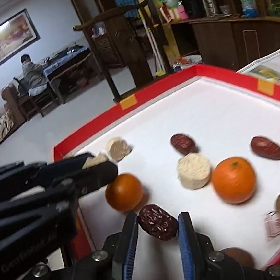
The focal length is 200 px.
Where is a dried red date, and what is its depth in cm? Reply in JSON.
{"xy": [158, 223], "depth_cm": 11.4}
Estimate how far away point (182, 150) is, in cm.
18.5
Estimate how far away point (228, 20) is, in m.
1.043
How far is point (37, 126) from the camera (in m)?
2.889
